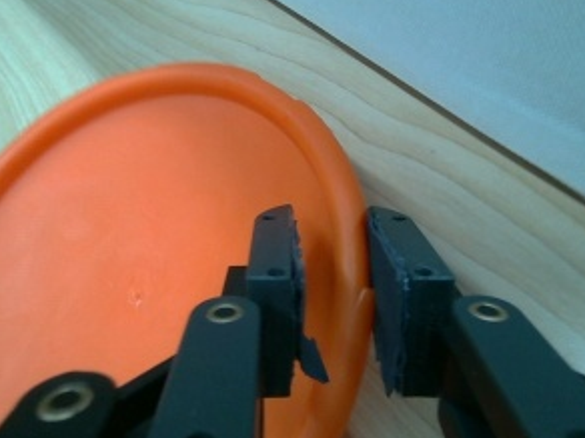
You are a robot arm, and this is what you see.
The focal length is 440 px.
Q: Depth to point (279, 261), please. Round it.
A: About 0.08 m
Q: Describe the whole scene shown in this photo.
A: A dark two-fingered gripper reaches in from the bottom of the view, with one finger on each side of the raised rim of a round orange object. The object rests on a pale surface with a wood grain. A plain light bluish-grey area fills the upper right corner.
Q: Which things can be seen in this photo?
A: A round orange object with a raised rim, a dark two-fingered gripper, a pale wood-grain surface and a light bluish-grey area are in view.
Q: Quick one: depth of the orange plate at (119, 233)? Round it.
A: About 0.14 m
Q: Does point (475, 329) appear closer to the camera than point (101, 171) in this picture? Return a boolean.
A: True
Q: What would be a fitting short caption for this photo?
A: Gripper at the rim of an orange disc
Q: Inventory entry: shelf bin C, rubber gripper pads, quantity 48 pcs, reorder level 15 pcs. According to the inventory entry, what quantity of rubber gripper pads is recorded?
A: 48 pcs
